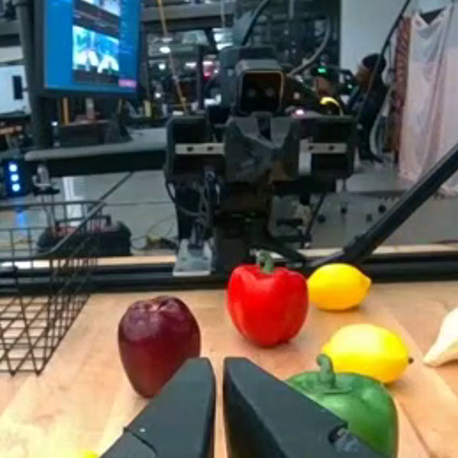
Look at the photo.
In the camera image, which way does the gripper travel when it goes straight from the lemon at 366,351 over to the red pepper at 269,306: right or left?
left
Working left-to-right across the frame, which of the red pepper at 269,306 and the lemon gets handled last, the lemon or the red pepper at 269,306?
the lemon
